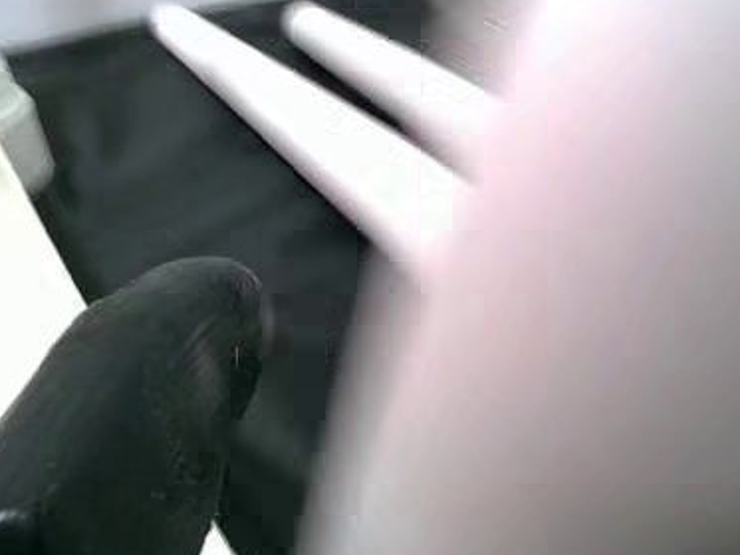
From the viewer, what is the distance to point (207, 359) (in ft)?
0.250

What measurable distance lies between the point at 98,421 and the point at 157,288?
29mm

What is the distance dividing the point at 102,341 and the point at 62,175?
0.293m

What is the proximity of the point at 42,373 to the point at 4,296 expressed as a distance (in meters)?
0.185

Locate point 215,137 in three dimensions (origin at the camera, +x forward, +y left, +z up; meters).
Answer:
(0.379, 0.072, 0.066)

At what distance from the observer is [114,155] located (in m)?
0.367

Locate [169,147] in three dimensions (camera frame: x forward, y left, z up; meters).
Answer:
(0.373, 0.092, 0.060)

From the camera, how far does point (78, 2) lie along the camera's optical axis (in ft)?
1.577

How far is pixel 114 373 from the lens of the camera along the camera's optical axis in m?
0.069

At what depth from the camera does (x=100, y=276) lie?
277 millimetres

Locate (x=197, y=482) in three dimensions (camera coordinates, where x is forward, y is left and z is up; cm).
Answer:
(7.5, 1.5, -1.8)

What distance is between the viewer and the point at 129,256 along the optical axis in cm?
29.1

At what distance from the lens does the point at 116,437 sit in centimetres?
6.6

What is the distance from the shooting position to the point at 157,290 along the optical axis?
8.8 centimetres

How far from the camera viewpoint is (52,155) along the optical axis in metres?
0.357
